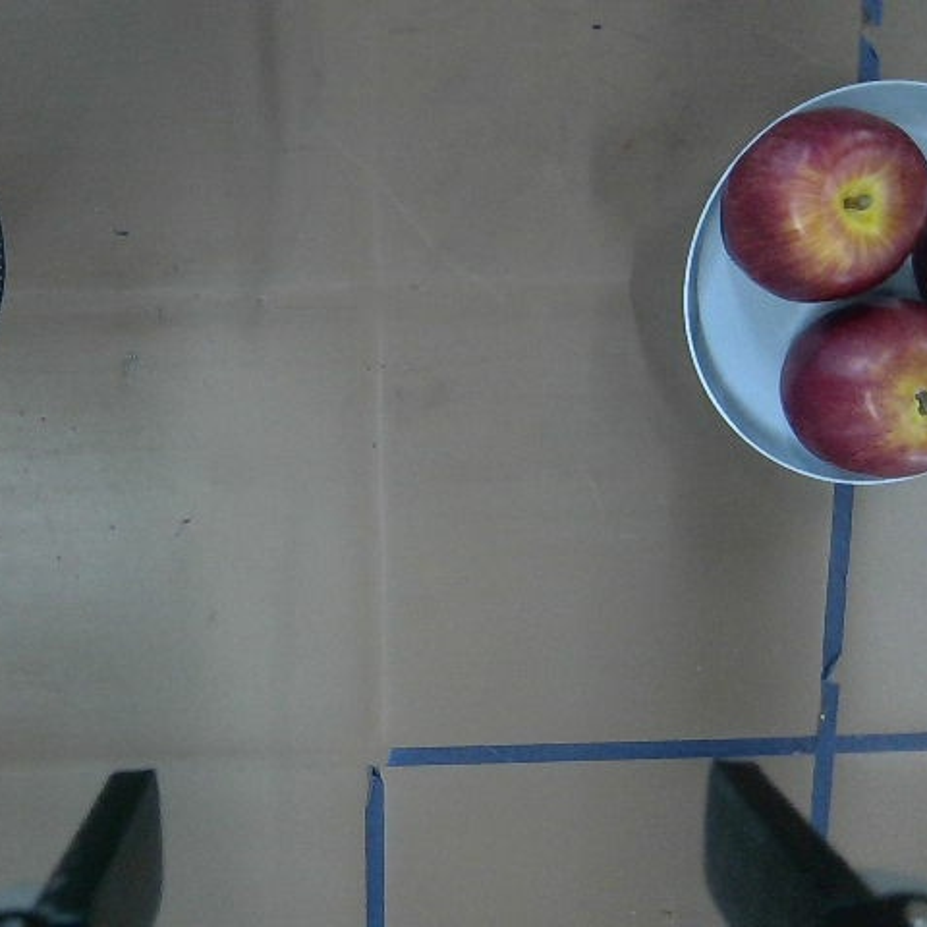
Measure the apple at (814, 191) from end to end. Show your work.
True span ≈ 7.6 cm
Endpoints: (760, 137), (892, 270)
Span in the image = sqrt((892 - 760)^2 + (270 - 137)^2) = 187 px
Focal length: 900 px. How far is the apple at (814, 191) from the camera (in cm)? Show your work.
Distance from the camera = focal length * true span / span in the image = 900 * 7.6 / 187 = 36.6 cm
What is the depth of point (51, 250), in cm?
42.1
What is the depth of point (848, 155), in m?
0.353
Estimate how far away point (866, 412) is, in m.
0.376
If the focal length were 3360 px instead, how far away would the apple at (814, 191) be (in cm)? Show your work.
Distance from the camera = focal length * true span / span in the image = 3360 * 7.6 / 187 = 136.6 cm
